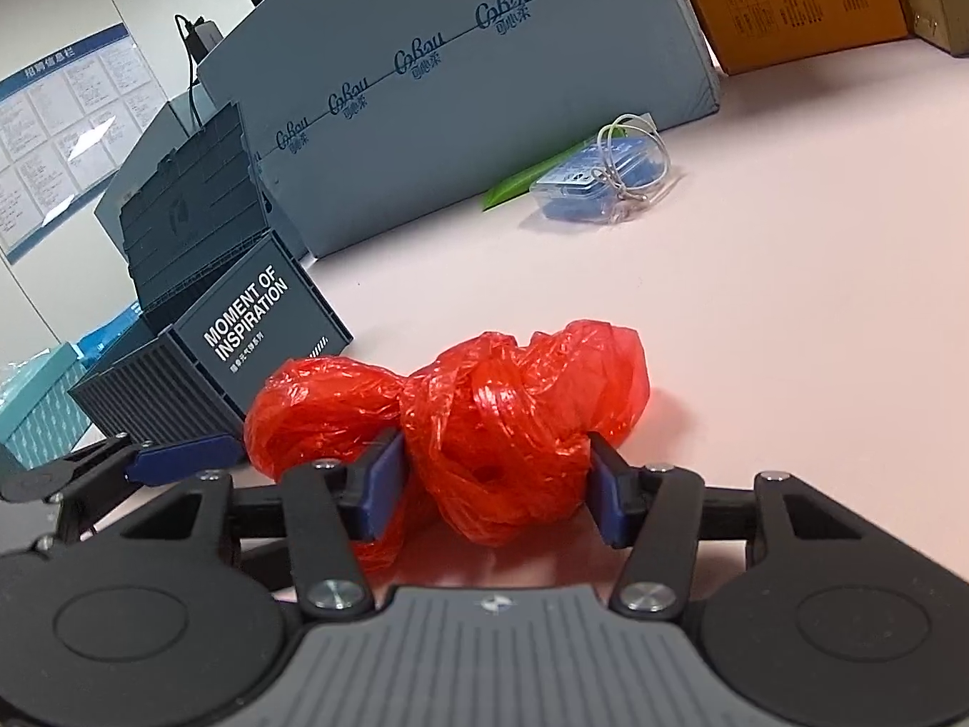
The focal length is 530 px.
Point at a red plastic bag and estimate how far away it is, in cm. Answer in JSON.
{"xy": [499, 417], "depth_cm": 11.5}
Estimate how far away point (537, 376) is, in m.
0.124
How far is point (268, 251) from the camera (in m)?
0.308
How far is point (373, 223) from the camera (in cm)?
54.3
